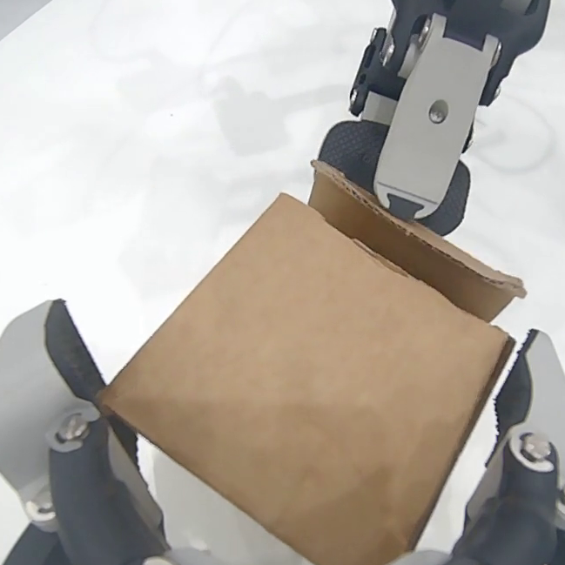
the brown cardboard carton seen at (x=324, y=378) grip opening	8.0 centimeters
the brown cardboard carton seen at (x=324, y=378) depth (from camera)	10.3 centimeters
